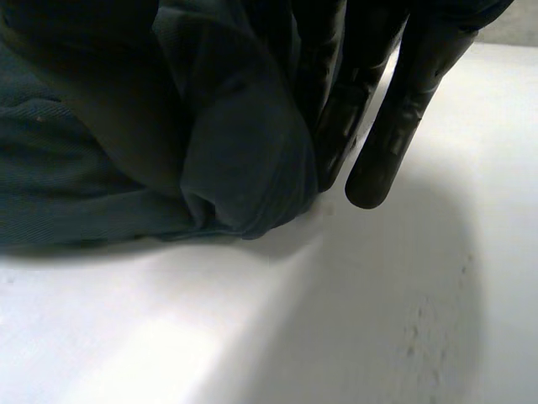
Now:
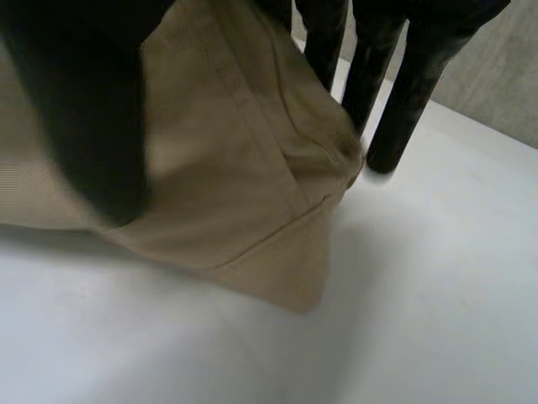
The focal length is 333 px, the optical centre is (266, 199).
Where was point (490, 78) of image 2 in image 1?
out of view
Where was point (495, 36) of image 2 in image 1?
out of view
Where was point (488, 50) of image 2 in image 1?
out of view
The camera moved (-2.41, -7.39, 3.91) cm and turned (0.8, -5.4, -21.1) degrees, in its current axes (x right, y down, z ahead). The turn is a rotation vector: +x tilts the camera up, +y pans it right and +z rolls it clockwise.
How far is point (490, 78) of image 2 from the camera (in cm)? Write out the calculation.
In image 1: out of view, so can't triangulate
Depth by eye ≈ 49.5 cm
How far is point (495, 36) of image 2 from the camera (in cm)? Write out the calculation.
In image 1: out of view, so can't triangulate
Depth by eye ≈ 47.9 cm
